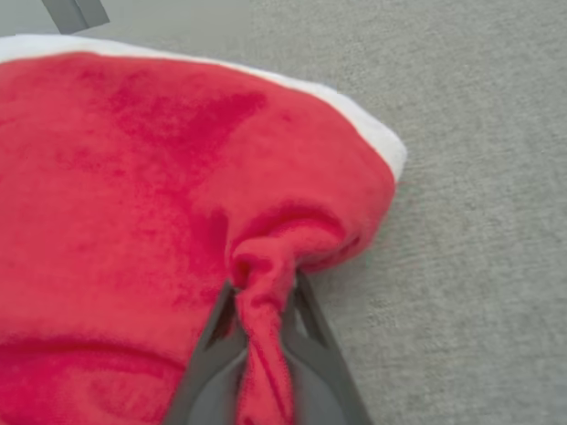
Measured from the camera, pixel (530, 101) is 16 centimetres away.
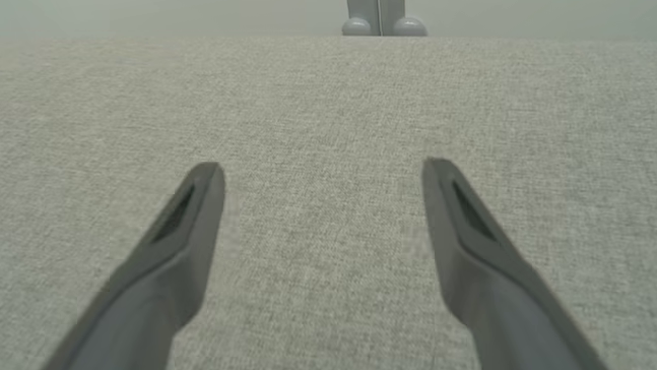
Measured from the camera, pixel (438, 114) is 22 centimetres away.
